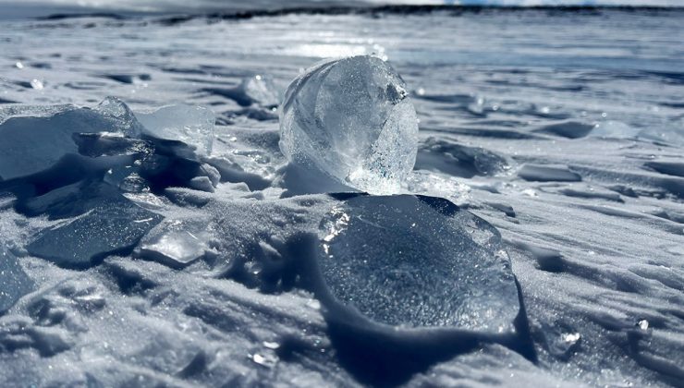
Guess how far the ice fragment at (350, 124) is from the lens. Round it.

approximately 81 centimetres

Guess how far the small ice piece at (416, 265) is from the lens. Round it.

approximately 66 centimetres

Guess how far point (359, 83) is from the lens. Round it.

approximately 81 centimetres

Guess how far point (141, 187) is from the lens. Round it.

approximately 80 centimetres

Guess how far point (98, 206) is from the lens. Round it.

approximately 75 centimetres

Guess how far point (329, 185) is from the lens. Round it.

approximately 84 centimetres

